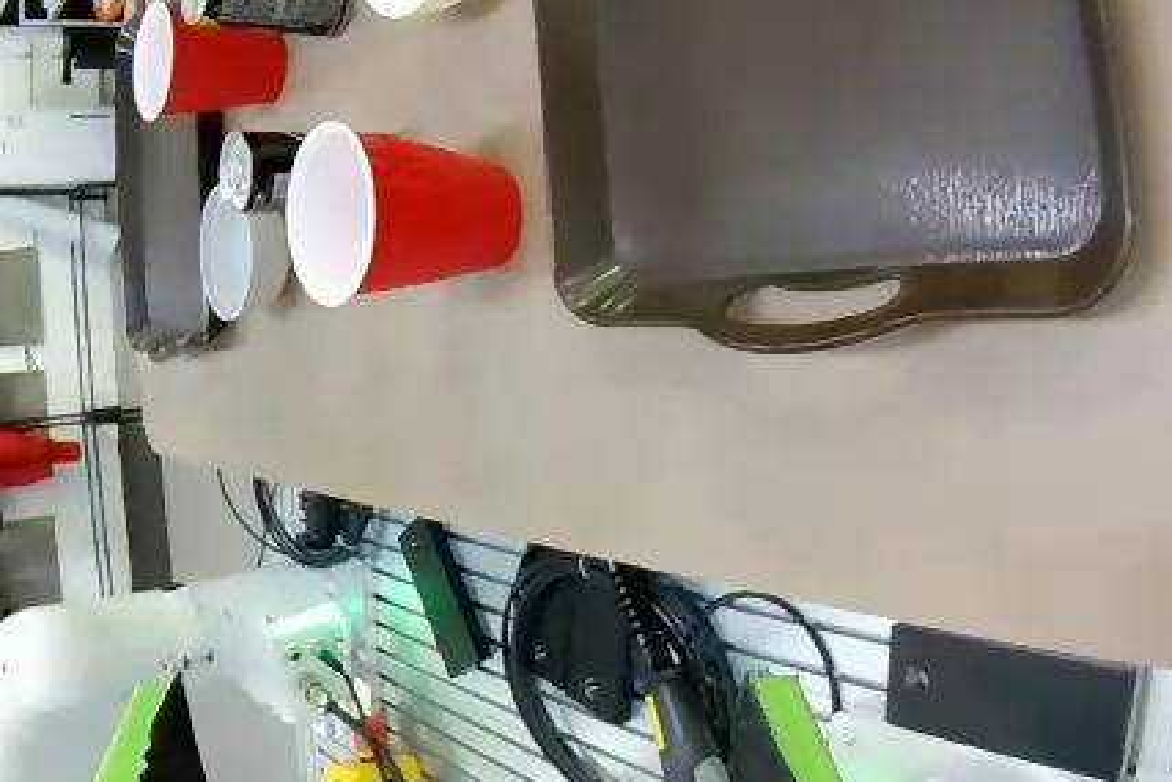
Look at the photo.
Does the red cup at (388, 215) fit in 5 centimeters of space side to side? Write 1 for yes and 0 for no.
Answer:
0
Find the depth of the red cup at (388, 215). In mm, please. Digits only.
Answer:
492
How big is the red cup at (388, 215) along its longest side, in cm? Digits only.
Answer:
13.0
